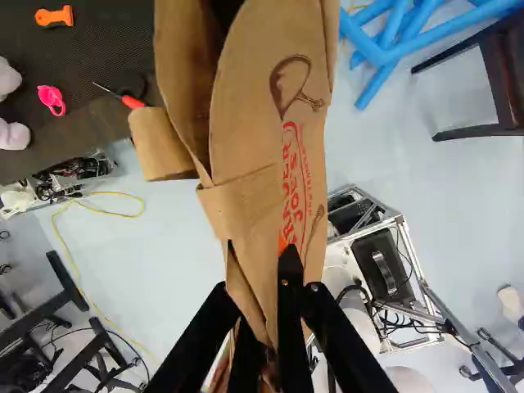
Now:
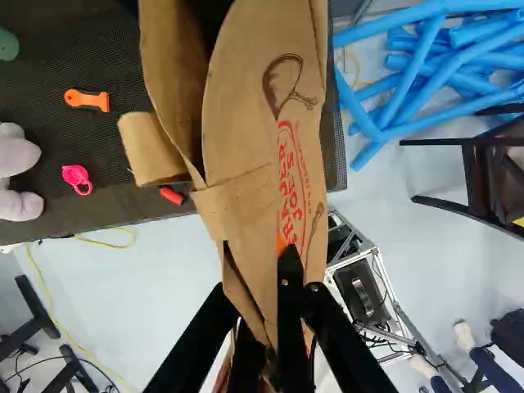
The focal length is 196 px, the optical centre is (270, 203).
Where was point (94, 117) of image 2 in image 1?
[62, 35]
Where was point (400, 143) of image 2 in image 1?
[412, 71]
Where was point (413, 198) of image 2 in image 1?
[434, 137]
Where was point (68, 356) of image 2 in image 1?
[97, 328]
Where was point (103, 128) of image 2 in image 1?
[70, 46]
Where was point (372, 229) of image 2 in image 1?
[388, 178]
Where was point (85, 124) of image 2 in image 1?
[55, 43]
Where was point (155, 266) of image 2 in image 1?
[165, 234]
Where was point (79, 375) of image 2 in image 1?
[108, 347]
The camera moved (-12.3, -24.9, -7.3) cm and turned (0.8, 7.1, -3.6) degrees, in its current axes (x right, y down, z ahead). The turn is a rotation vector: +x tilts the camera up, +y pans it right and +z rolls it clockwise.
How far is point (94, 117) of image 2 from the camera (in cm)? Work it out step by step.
Match in image 1: (62, 35)
Lens distortion: too large to triangulate
Depth ≈ 48.0 cm
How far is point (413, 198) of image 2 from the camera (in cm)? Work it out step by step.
Match in image 1: (434, 137)
Lens distortion: small
Without the rotation = (434, 137) rotated by (-0.8, -7.1, 3.6) degrees = (399, 154)
Disparity in y = 154 - 198 = -44 px
Pixels from centre = 154 - 203 = -49 px
Depth = (focal length * move down - pixels from centre * move ahead) / disparity = (196 * (-24.9) - (-49) * (-7.3)) / (-44) = (-4880.4 - 357.7) / (-44) = -5238.1 / (-44) = 119.0 cm
